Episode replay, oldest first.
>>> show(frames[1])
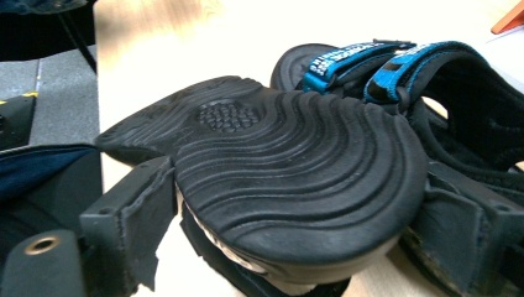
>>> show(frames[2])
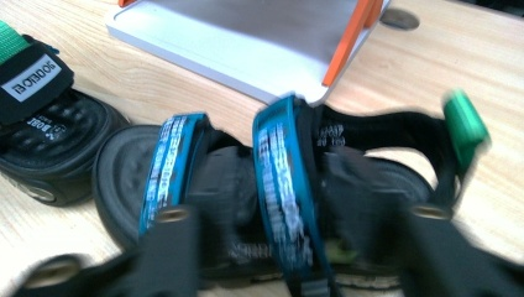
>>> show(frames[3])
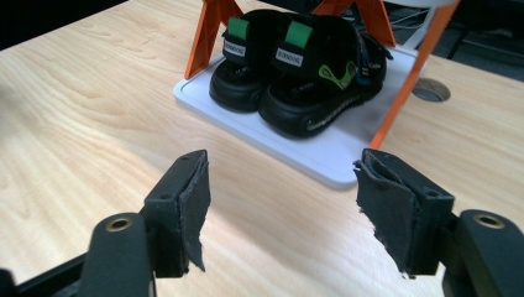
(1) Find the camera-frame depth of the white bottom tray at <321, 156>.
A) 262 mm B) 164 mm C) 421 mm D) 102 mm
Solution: A)
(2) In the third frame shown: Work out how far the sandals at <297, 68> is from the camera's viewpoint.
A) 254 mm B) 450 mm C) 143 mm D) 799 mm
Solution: A)
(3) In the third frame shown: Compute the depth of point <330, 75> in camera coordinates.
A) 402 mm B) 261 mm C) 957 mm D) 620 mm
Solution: B)
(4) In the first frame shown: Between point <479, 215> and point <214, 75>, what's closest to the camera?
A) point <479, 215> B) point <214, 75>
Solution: A)
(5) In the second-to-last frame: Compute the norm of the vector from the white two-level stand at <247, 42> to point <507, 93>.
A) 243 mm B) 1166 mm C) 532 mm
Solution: A)
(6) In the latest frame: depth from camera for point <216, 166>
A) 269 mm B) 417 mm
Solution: A)
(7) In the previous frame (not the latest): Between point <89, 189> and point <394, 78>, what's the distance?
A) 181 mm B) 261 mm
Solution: B)
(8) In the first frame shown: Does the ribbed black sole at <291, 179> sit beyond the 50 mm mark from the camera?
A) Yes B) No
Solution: A)
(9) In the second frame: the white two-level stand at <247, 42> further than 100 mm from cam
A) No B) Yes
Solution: B)
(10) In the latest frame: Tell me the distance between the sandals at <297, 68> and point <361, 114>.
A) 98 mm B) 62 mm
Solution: A)
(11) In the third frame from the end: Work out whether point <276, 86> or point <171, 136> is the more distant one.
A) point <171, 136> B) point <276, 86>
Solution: B)
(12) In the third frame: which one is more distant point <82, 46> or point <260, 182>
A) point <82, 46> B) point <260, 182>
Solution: A)
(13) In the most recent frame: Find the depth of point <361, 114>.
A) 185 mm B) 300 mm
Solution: B)
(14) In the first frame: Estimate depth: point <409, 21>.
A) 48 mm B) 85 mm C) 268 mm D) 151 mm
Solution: C)
